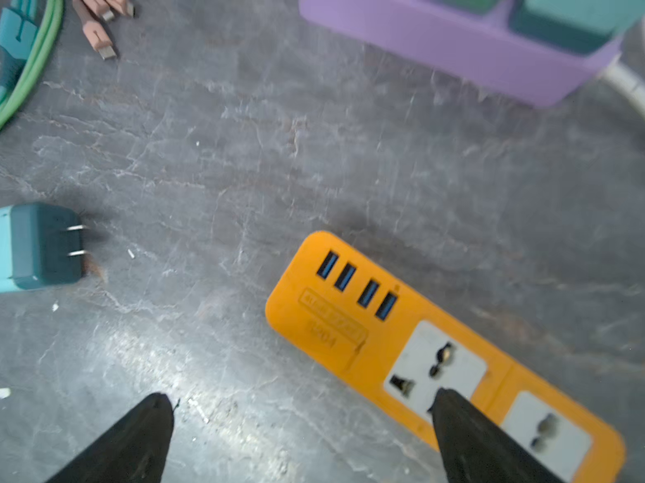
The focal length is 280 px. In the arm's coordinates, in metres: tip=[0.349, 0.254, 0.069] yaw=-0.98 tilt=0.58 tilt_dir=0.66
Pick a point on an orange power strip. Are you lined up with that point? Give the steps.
Orange power strip: at (347, 308)
Spot straight below the gripper: (303, 355)
Error right in the image: about 0.021 m
Error up in the image: about 0.027 m
Image right, in the arm's axes = (cos(yaw), sin(yaw)) = (cos(-0.98), sin(-0.98)) = (0.557, -0.830)
Image up, in the arm's axes = (-sin(yaw), cos(yaw)) = (0.830, 0.557)
Move = error right * image right + error up * image up = 0.021 * (0.557, -0.830) + 0.027 * (0.830, 0.557) = (0.034, -0.002) m
New position = tip + move = (0.349, 0.254) + (0.034, -0.002) = (0.383, 0.252) m
Length of the move = sqrt(0.034^2 + (-0.002)^2) = 0.034 m
Lined up (within 0.02 m)? 0.034 >= 0.02, so no
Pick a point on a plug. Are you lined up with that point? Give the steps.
Plug: at (20, 249)
Spot straight below the gripper: (303, 355)
Error right in the image: about -0.140 m
Error up in the image: about 0.054 m
Image right, in the arm's axes = (cos(yaw), sin(yaw)) = (cos(-0.98), sin(-0.98)) = (0.557, -0.830)
Image up, in the arm's axes = (-sin(yaw), cos(yaw)) = (0.830, 0.557)
Move = error right * image right + error up * image up = -0.140 * (0.557, -0.830) + 0.054 * (0.830, 0.557) = (-0.033, 0.146) m
New position = tip + move = (0.349, 0.254) + (-0.033, 0.146) = (0.316, 0.400) m
Length of the move = sqrt((-0.033)^2 + 0.146^2) = 0.150 m
Lined up (within 0.02 m)? 0.150 >= 0.02, so no
